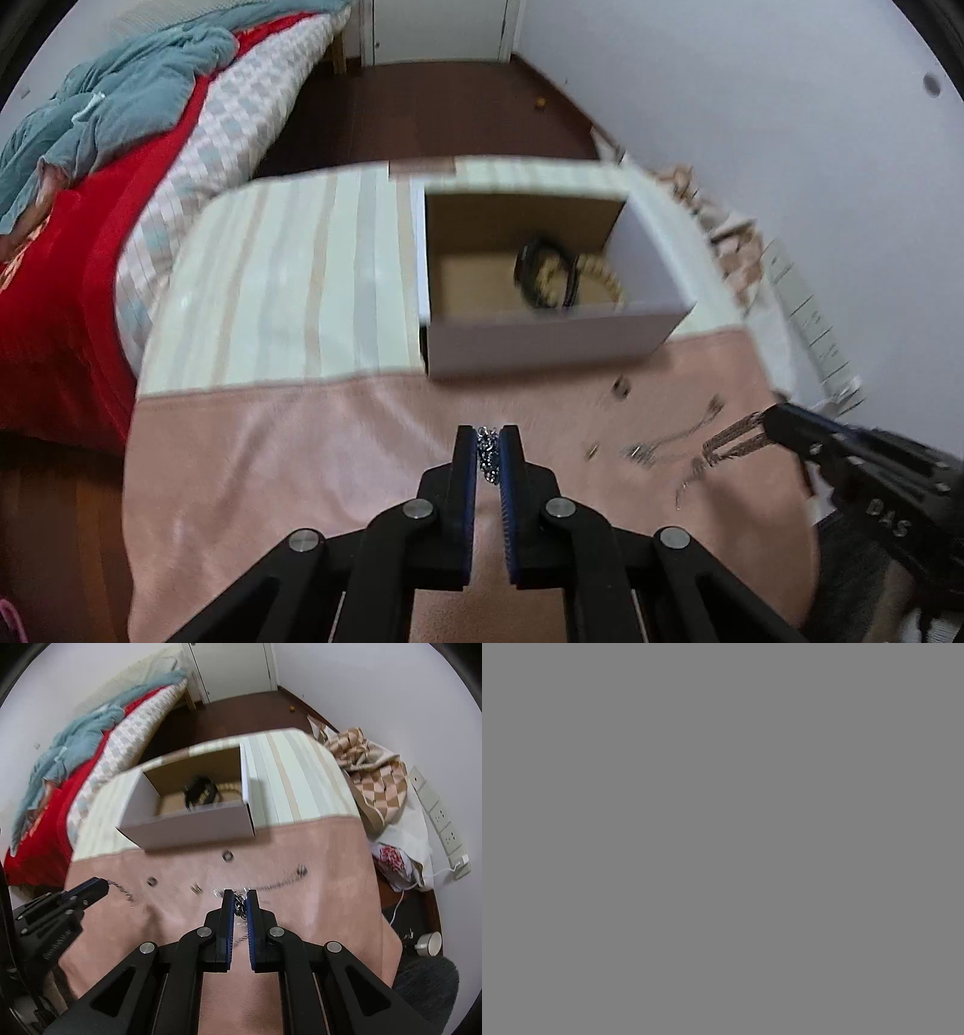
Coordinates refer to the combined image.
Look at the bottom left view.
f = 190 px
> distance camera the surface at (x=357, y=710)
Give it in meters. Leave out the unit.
0.610
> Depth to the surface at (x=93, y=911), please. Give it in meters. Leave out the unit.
0.234
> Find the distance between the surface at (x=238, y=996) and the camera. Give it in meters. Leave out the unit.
0.156
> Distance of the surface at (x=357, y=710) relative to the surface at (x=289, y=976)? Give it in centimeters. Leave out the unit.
111.0
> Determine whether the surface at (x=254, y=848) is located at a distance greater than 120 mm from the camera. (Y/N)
Y.
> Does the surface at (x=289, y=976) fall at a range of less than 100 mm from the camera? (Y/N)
Y.
